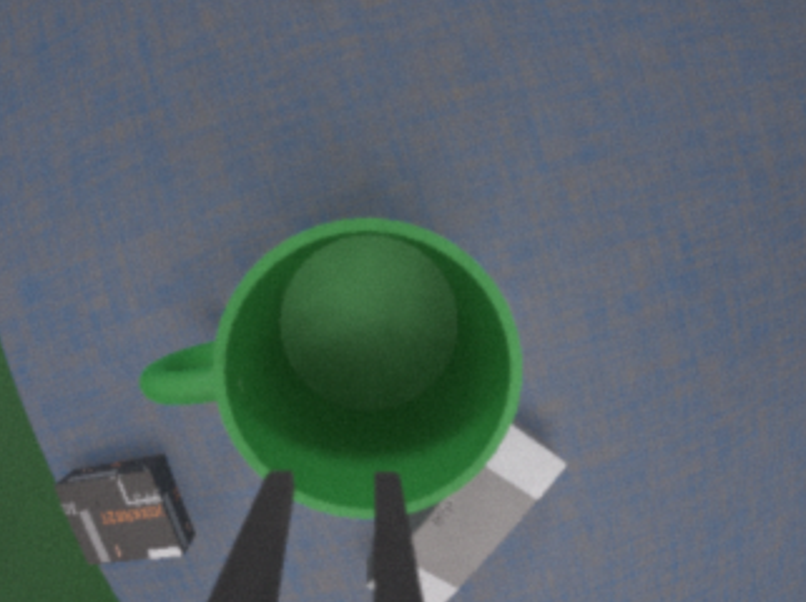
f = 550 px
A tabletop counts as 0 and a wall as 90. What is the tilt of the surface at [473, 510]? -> 0 deg
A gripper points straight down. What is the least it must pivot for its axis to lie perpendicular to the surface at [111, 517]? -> 0 deg
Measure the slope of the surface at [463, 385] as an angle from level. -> 90 deg
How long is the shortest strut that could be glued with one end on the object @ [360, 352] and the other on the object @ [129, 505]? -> 5.3 centimetres
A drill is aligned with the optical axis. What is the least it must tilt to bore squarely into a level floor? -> 7 deg
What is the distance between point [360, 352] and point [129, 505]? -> 12.2 centimetres
